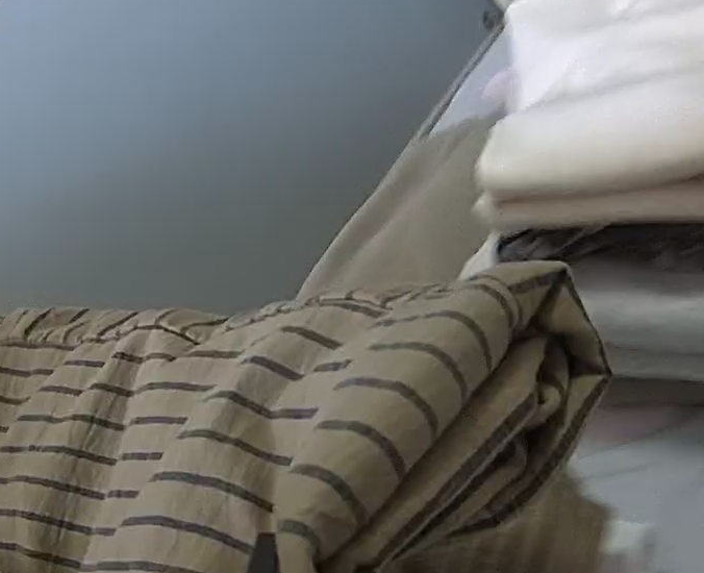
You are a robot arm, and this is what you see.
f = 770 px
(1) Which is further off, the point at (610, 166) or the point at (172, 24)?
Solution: point at (172, 24)
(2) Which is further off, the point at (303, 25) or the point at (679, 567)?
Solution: point at (303, 25)
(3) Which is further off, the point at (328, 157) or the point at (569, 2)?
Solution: point at (328, 157)
